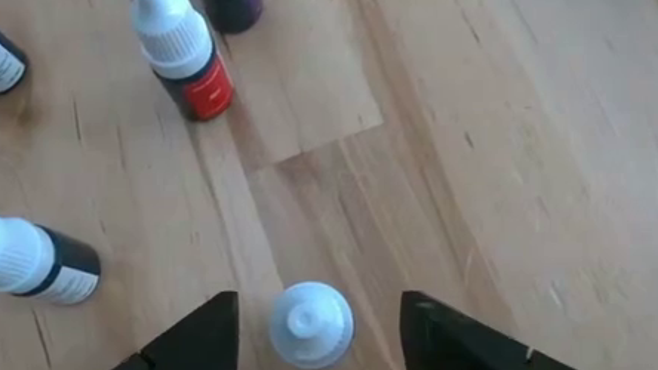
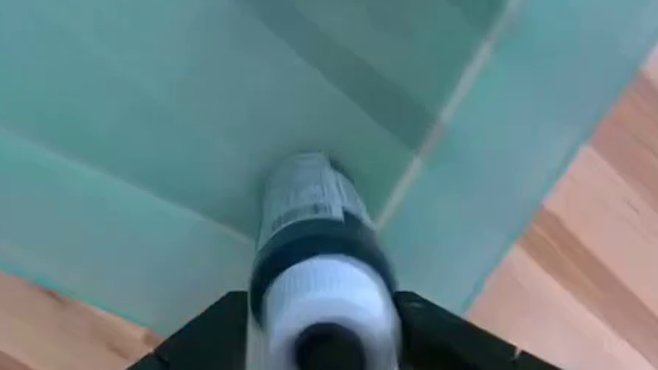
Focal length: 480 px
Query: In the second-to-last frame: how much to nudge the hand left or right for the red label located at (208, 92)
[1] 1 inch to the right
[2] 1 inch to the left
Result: [2] 1 inch to the left
